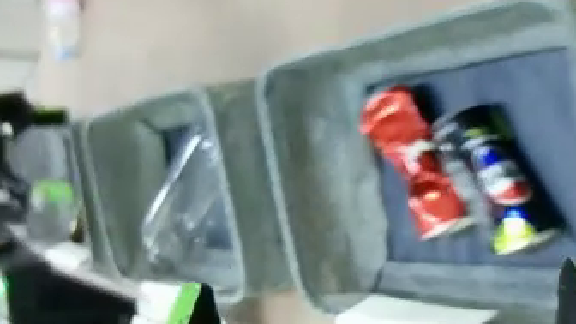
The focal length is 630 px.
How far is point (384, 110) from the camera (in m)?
0.514
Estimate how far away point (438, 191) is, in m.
0.490
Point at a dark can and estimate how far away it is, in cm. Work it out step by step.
Pixel: (475, 136)
Edge pixels: (461, 112), (533, 246)
Span in pixels = sqrt((533 - 461)**2 + (246 - 112)**2) = 152 px
True span ~ 11.3 cm
Depth = focal length * true span / span in pixels = 630 * 11.3 / 152 = 46.8 cm
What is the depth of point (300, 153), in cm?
55.8
